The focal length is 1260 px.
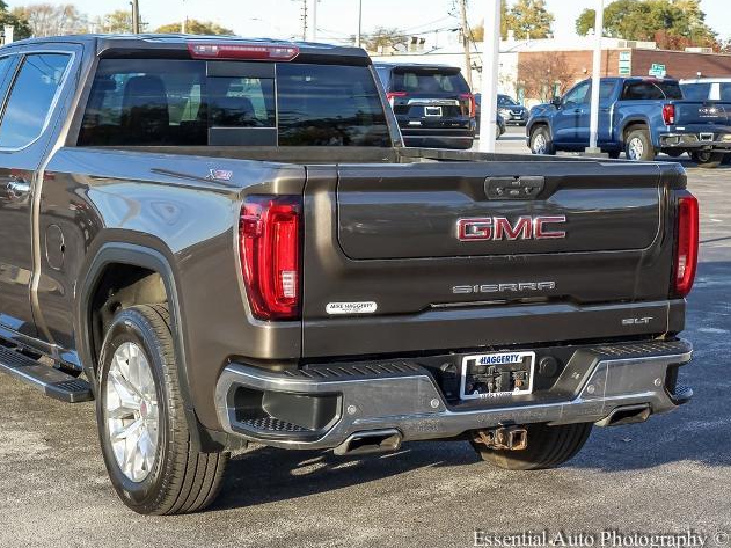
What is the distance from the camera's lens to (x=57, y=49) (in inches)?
256

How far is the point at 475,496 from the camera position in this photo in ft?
18.5

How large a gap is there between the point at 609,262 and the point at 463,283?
0.67 metres

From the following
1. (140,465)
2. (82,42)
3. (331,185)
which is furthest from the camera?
(82,42)

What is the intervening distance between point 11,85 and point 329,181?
3111mm

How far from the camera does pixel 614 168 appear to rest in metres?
5.00

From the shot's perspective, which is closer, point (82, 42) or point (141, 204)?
point (141, 204)

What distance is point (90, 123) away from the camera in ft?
20.5

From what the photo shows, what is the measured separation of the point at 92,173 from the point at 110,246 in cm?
48

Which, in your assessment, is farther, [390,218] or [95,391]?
[95,391]

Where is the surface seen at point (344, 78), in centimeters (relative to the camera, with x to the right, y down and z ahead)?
(-12, -109, 704)

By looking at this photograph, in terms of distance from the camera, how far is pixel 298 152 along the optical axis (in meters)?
6.82

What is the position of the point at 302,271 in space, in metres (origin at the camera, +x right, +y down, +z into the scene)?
(-0.22, -0.01, 4.45)

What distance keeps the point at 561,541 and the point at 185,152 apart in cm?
280

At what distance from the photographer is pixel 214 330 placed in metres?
4.64

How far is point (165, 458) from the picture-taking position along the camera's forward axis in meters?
4.96

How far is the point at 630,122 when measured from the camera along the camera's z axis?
2834 centimetres

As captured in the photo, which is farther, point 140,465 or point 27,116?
point 27,116

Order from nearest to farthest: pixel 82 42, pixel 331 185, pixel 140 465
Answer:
pixel 331 185 → pixel 140 465 → pixel 82 42

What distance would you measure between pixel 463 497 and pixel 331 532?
78 centimetres

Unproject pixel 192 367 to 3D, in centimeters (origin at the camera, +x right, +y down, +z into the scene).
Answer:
(-65, 35, 473)

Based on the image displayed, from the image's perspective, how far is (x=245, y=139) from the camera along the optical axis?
22.2 ft

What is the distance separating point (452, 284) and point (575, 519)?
1.30 meters
